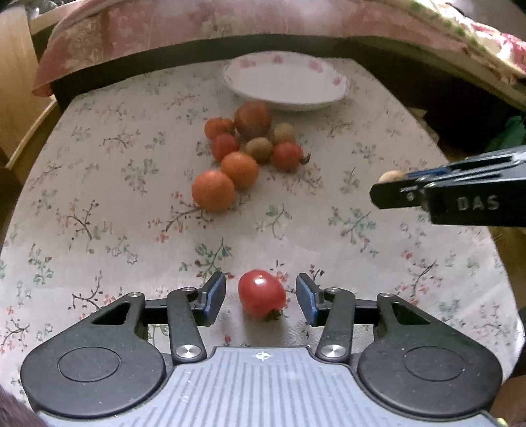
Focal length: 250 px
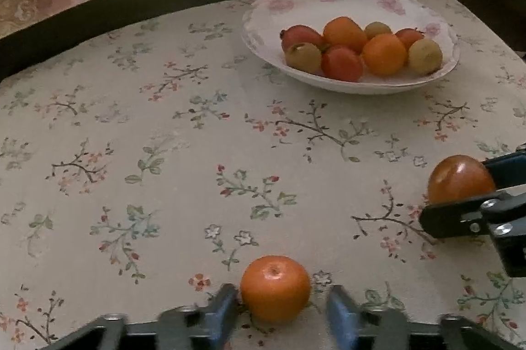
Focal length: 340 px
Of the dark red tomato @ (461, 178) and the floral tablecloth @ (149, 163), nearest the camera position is the dark red tomato.
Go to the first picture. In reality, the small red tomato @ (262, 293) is 2.9cm wide.
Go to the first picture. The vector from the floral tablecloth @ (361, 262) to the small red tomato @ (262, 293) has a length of 10.4cm.
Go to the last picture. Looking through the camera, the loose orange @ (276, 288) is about 14.5cm away.
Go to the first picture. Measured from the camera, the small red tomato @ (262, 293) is 13.5cm away.
